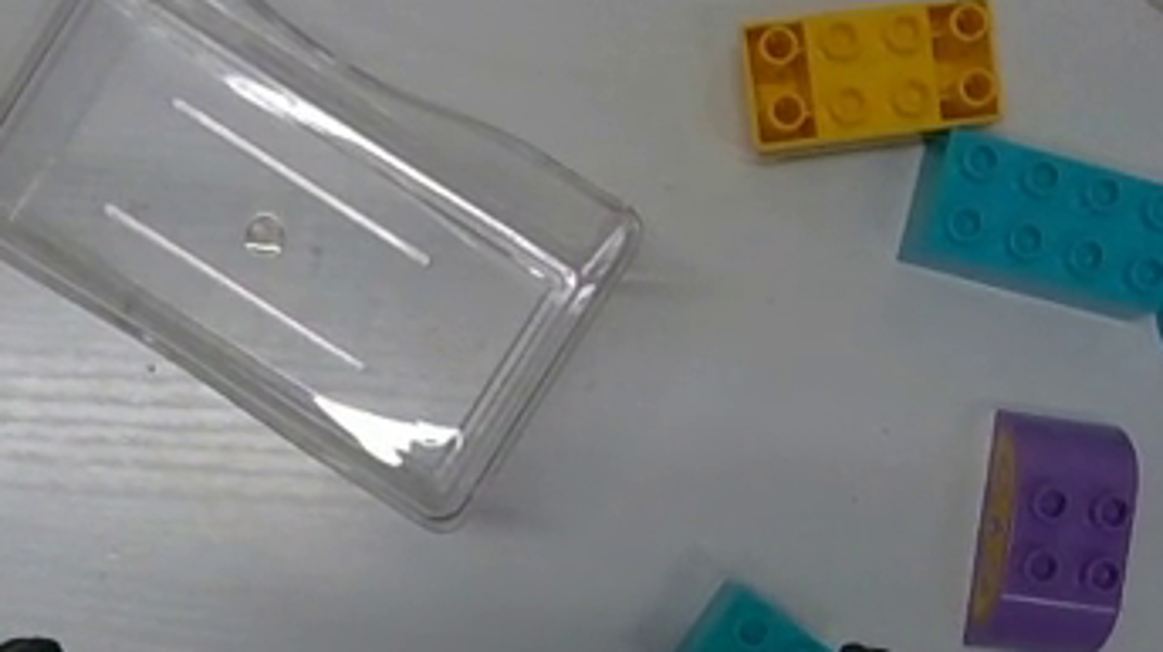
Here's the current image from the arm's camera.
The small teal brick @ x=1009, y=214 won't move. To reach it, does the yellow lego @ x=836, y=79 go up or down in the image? down
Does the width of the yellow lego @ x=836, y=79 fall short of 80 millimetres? yes
